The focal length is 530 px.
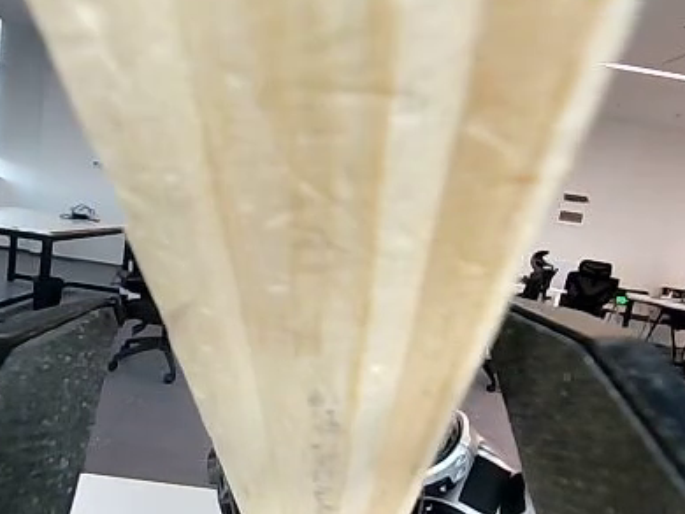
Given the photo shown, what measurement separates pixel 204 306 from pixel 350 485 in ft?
0.145

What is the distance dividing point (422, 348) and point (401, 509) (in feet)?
0.178

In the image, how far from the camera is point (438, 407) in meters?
0.079

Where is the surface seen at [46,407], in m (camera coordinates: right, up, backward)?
(-0.040, -0.021, -0.068)

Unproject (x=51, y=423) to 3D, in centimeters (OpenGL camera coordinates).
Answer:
(-4.0, -2.3, -7.0)

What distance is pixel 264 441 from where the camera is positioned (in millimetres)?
84

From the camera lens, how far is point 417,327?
0.066 meters

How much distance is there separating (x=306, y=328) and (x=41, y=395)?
3.7cm

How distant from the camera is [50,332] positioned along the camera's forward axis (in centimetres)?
7.1

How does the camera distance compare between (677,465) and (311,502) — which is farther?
(311,502)

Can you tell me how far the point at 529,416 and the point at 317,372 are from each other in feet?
0.117

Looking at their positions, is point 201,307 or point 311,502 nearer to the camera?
point 201,307

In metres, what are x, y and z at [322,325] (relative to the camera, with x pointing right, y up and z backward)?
(-0.003, -0.009, -0.067)

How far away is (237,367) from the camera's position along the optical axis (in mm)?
74

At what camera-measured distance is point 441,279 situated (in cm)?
6.2

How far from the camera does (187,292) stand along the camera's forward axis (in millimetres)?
65

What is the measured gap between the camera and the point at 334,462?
8.5cm

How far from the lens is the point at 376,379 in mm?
73
